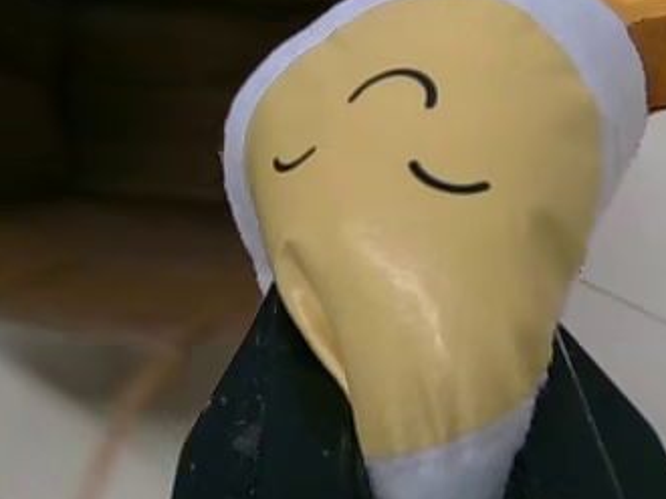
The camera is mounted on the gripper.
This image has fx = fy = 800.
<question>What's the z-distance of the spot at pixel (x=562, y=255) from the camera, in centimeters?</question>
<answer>7.5 centimeters.</answer>
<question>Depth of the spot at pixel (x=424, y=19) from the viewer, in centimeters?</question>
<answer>8.6 centimeters.</answer>
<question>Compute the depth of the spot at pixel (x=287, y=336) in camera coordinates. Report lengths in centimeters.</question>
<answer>7.3 centimeters.</answer>
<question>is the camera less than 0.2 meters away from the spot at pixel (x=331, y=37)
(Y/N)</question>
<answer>Y.</answer>
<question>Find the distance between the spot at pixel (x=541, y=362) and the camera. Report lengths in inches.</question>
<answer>2.7 inches.</answer>
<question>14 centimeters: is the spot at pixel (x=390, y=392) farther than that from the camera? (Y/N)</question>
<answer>N.</answer>
